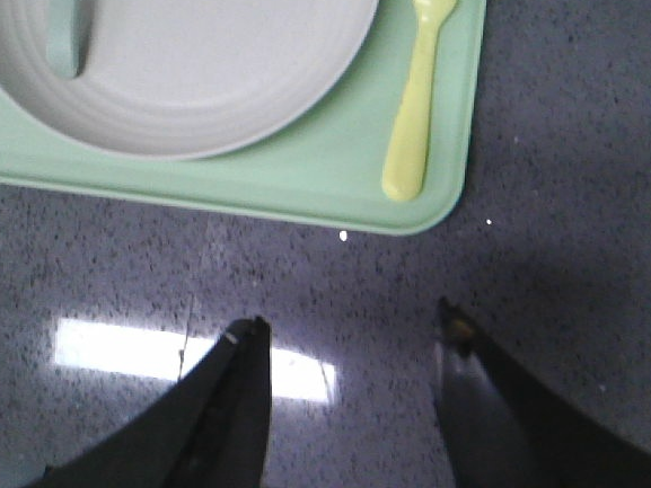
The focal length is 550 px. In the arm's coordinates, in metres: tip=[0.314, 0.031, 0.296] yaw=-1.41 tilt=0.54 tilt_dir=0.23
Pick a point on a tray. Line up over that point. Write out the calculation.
Tray: at (314, 172)
Spot straight below the gripper: (366, 327)
Gap right in the picture ≈ -0.026 m
Gap up in the picture ≈ 0.083 m
Picture right, in the arm's axes = (cos(yaw), sin(yaw)) = (cos(-1.41), sin(-1.41)) = (0.160, -0.987)
Picture up, in the arm's axes = (-sin(yaw), cos(yaw)) = (0.987, 0.160)
Move = gap right · picture right + gap up · picture up = -0.026 · (0.160, -0.987) + 0.083 · (0.987, 0.160) = (0.078, 0.039) m
Goal = tip + move = (0.314, 0.031) + (0.078, 0.039) = (0.392, 0.070) m
Distance to move = √(0.078² + 0.039²) = 0.087 m
Lined up to begin with (within 0.02 m)? 0.087 ≥ 0.02, so no
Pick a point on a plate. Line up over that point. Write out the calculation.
Plate: at (219, 43)
Spot straight below the gripper: (366, 327)
Gap right in the picture ≈ -0.079 m
Gap up in the picture ≈ 0.159 m
Picture right, in the arm's axes = (cos(yaw), sin(yaw)) = (cos(-1.41), sin(-1.41)) = (0.160, -0.987)
Picture up, in the arm's axes = (-sin(yaw), cos(yaw)) = (0.987, 0.160)
Move = gap right · picture right + gap up · picture up = -0.079 · (0.160, -0.987) + 0.159 · (0.987, 0.160) = (0.144, 0.103) m
Goal = tip + move = (0.314, 0.031) + (0.144, 0.103) = (0.458, 0.134) m
Distance to move = √(0.144² + 0.103²) = 0.177 m
Lined up to begin with (within 0.02 m)? 0.177 ≥ 0.02, so no
